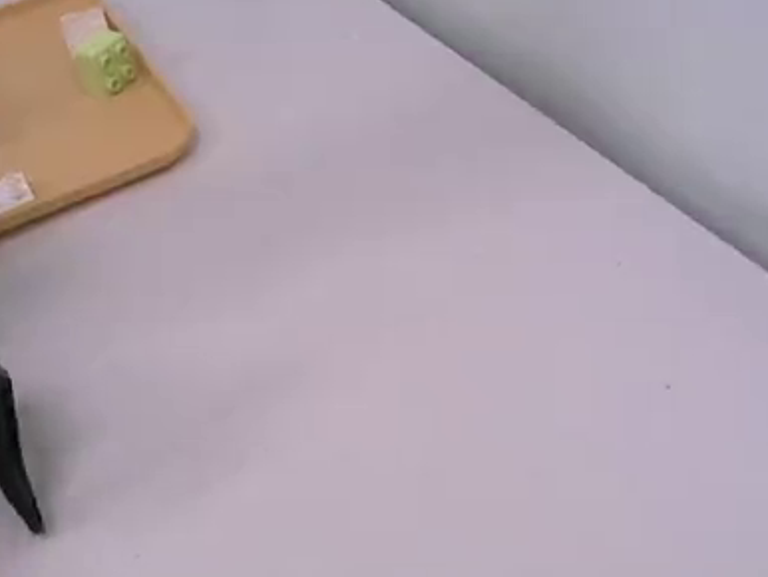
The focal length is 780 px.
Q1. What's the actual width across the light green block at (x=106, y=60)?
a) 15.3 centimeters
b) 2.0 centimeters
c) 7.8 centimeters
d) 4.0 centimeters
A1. d)

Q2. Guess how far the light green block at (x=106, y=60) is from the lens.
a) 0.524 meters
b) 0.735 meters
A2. a)

